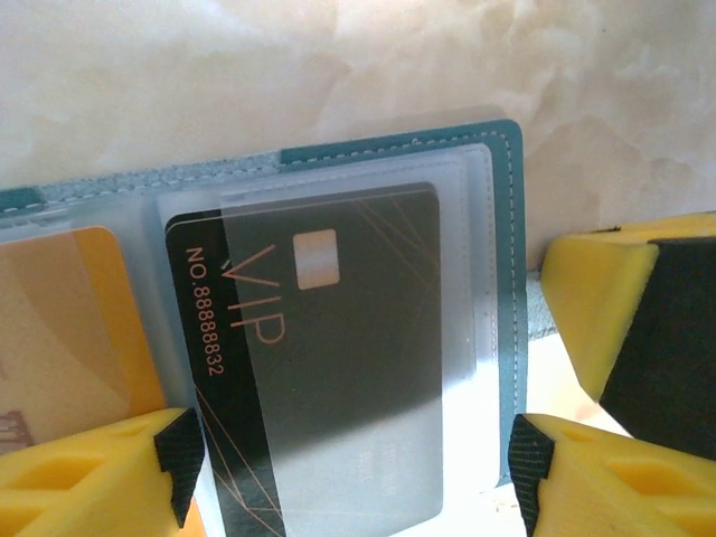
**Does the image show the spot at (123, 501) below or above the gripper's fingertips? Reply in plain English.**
The spot at (123, 501) appears below the gripper's fingertips in the image.

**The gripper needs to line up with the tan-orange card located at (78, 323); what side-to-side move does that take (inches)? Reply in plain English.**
The side-to-side move that centers the gripper on the tan-orange card located at (78, 323) is 2.1 in to the left.

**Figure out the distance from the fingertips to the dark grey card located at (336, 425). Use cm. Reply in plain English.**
The distance separating the dark grey card located at (336, 425) from the fingertips is 1.3 cm.

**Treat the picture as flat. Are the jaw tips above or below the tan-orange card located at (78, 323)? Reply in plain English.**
In the picture, the jaw tips are below the tan-orange card located at (78, 323).

